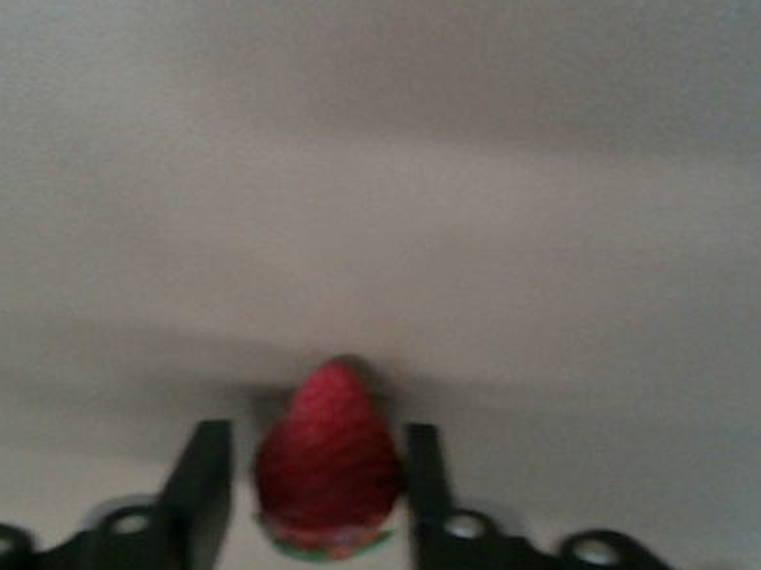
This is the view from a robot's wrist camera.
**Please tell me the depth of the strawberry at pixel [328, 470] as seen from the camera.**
5.6 inches

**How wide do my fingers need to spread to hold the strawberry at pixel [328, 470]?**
1.1 inches

